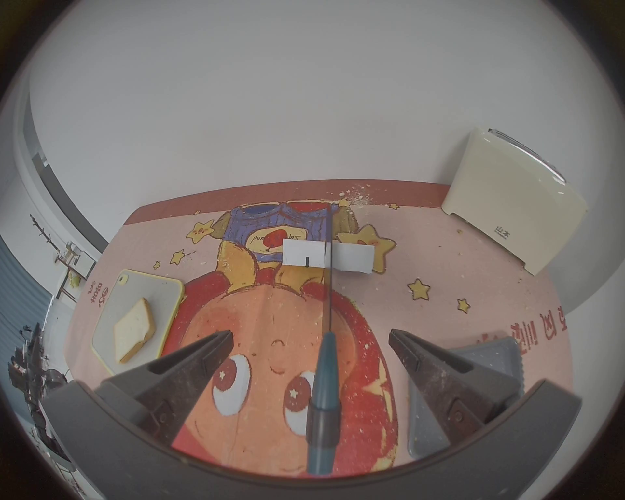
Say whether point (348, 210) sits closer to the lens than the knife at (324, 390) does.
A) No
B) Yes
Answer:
A)
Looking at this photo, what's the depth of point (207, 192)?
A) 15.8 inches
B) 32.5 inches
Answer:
A)
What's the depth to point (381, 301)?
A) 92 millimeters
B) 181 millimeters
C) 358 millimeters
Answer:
B)
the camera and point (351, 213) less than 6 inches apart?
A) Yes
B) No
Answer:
B)
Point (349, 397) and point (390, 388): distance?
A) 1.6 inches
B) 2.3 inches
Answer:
A)
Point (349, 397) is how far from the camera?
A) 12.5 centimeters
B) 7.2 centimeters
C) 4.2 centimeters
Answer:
A)
